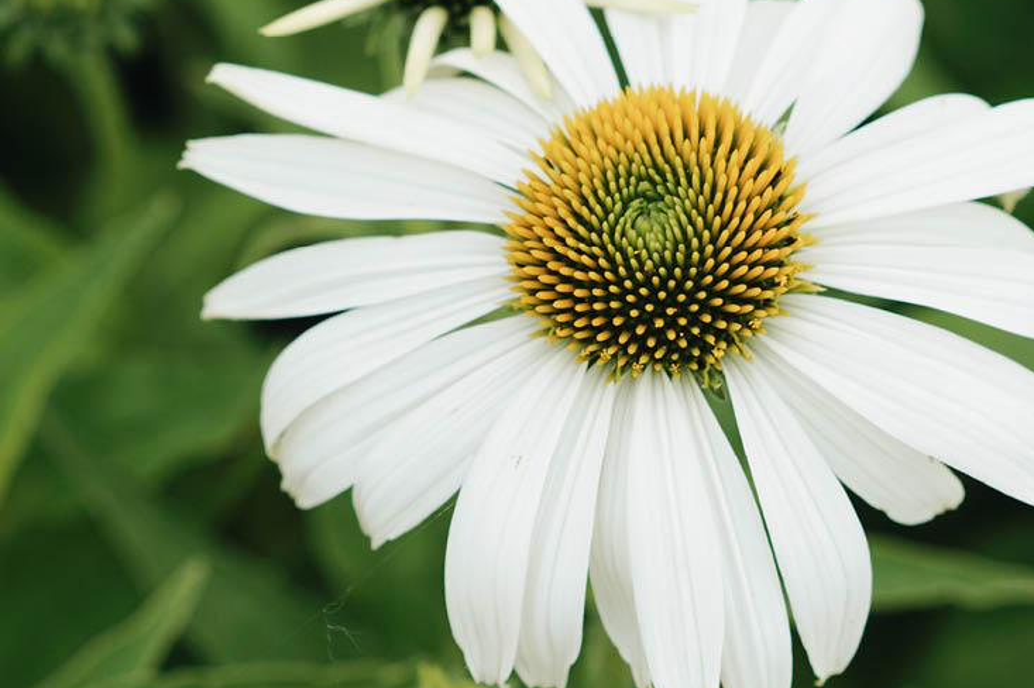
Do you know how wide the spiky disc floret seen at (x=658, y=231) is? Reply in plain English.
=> The width across the spiky disc floret seen at (x=658, y=231) works out to 3.0 centimetres.
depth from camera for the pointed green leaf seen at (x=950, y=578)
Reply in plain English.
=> The image puts the pointed green leaf seen at (x=950, y=578) at a depth of 24.6 centimetres.
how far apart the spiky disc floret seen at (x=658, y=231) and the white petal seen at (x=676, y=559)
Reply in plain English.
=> Taking depth into account, the spiky disc floret seen at (x=658, y=231) and the white petal seen at (x=676, y=559) are 3.8 centimetres apart.
